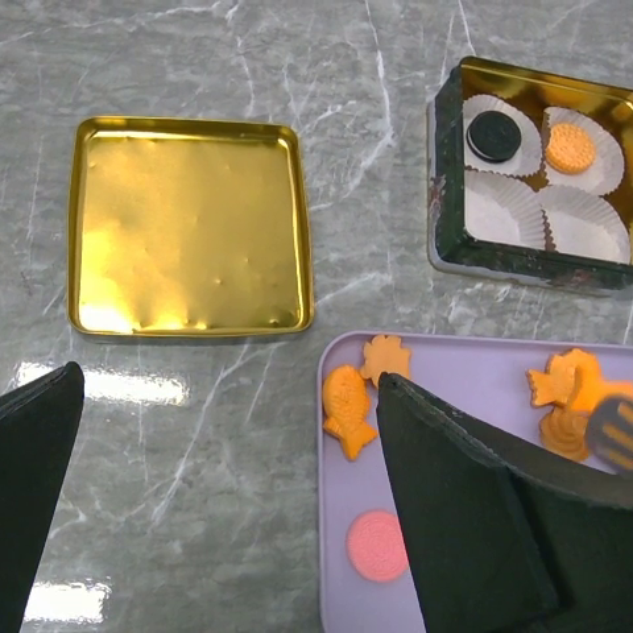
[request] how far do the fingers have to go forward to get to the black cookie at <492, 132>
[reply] 328mm
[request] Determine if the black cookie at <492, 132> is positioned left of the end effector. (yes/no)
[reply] no
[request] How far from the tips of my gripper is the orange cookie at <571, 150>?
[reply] 449mm
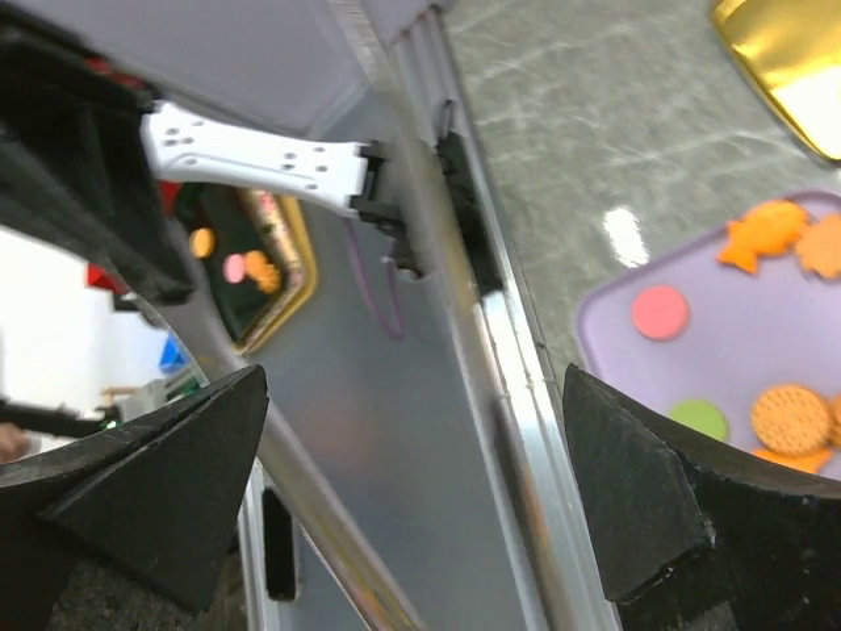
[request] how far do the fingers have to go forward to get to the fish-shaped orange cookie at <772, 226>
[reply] 204mm
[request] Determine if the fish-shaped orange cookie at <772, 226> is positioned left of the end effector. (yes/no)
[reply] no
